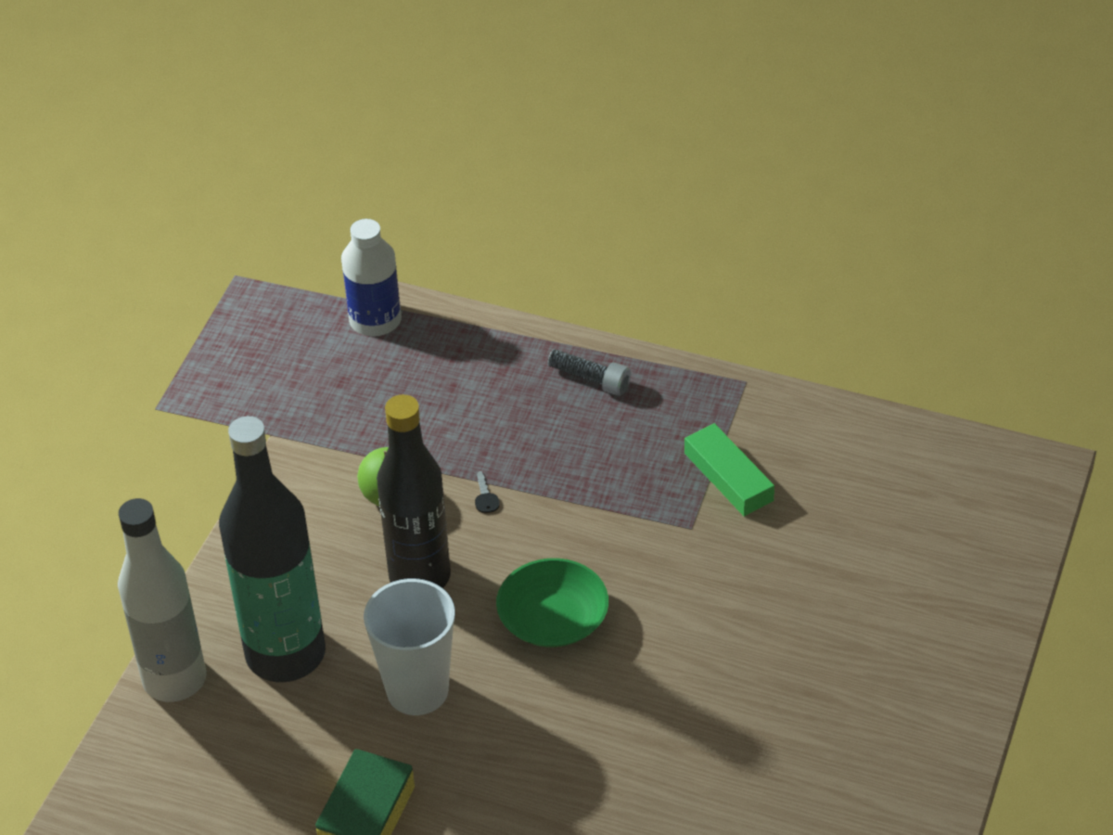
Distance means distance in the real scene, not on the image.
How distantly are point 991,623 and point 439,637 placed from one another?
526 millimetres

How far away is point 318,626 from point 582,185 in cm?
201.8

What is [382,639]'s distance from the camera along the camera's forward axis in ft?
7.183

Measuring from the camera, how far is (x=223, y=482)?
3680 mm

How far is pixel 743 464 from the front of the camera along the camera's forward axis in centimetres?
237.1

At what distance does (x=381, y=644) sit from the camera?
83.42 inches

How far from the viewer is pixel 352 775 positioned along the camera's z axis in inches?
83.46

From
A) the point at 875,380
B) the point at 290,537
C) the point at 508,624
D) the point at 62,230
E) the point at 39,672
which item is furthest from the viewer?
the point at 62,230

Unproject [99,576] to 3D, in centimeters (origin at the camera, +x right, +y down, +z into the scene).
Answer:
(-67.2, 23.4, 355.9)

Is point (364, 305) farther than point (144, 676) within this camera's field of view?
Yes

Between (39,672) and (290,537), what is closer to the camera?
(290,537)

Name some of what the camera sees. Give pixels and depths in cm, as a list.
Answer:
- bowl (552,602): 228.4 cm

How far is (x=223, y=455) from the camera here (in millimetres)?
3720

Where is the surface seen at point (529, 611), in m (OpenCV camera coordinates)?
(-0.026, 0.183, 2.277)

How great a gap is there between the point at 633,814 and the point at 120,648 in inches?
59.49

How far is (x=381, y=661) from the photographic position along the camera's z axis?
84.55 inches

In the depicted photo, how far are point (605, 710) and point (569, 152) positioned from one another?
2117mm

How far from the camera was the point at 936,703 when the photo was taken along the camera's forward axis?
2.196m
